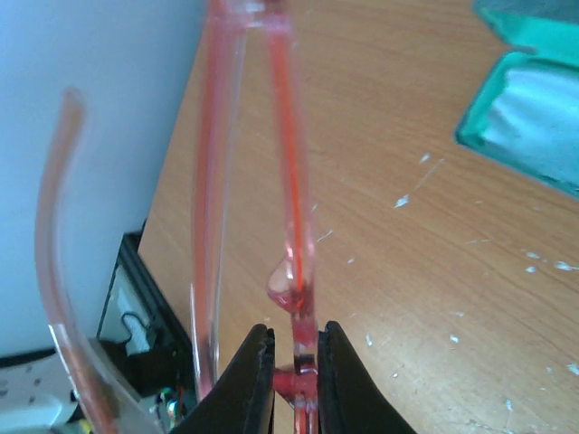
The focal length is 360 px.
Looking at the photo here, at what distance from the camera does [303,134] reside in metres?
0.370

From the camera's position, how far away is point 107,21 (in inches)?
20.14

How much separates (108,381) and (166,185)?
0.988 feet

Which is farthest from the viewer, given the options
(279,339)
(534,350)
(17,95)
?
(17,95)

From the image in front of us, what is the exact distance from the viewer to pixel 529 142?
0.727ft

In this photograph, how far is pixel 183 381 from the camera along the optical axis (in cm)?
49.3

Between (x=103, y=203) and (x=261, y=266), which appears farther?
(x=103, y=203)

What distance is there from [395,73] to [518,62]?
98 mm

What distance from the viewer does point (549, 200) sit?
217 mm

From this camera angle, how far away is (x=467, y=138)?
244 millimetres

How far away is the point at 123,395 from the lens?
0.428 meters

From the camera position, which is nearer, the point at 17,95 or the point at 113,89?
the point at 17,95

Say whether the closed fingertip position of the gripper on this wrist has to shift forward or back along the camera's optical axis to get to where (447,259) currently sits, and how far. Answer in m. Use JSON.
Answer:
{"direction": "forward", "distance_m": 0.164}

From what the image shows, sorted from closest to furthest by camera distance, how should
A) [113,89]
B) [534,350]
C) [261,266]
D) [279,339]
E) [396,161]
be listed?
[534,350] → [396,161] → [279,339] → [261,266] → [113,89]

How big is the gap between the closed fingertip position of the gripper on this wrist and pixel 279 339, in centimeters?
30.1

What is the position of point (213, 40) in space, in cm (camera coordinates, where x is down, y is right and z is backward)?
(-25.3, -10.9, -50.8)

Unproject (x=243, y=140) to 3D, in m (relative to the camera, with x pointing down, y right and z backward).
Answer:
(-0.094, -0.057, -0.444)

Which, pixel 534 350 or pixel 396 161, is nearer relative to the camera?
pixel 534 350

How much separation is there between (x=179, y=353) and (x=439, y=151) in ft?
1.436

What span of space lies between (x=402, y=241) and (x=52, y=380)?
40.0cm

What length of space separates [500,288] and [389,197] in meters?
0.106

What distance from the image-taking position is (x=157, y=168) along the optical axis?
0.671m

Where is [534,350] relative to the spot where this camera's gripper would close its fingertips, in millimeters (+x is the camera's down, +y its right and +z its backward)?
(52, 151, -122)

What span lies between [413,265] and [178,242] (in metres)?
0.382

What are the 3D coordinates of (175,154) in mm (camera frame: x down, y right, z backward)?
(-99, -185, -574)

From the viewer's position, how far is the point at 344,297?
32.3cm

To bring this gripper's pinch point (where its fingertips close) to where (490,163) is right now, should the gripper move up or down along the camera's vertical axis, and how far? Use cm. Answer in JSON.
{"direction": "up", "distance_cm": 6.8}
